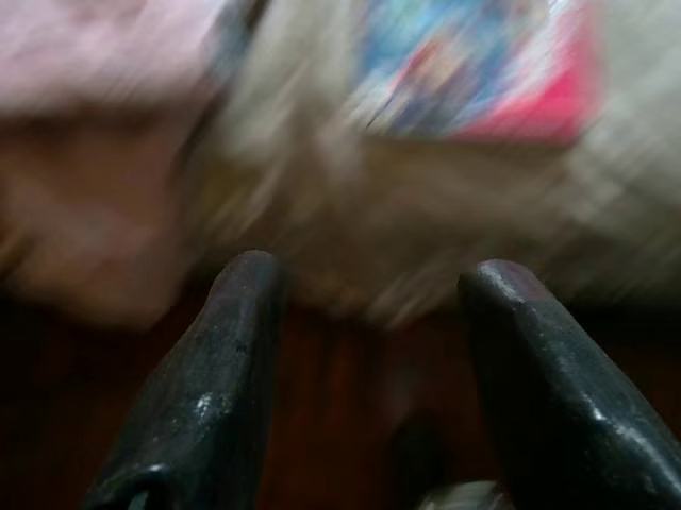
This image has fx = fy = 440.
distance between the blurred book at (478, 64) and the spot at pixel (500, 23): 4 cm.
the blurred book at (478, 64) depth (from camera): 30 cm.
camera depth of the spot at pixel (194, 126): 27 cm.
the spot at pixel (83, 130) vs the spot at pixel (500, 23) farther: The spot at pixel (500, 23).
the spot at pixel (301, 96) depth value: 30 cm.
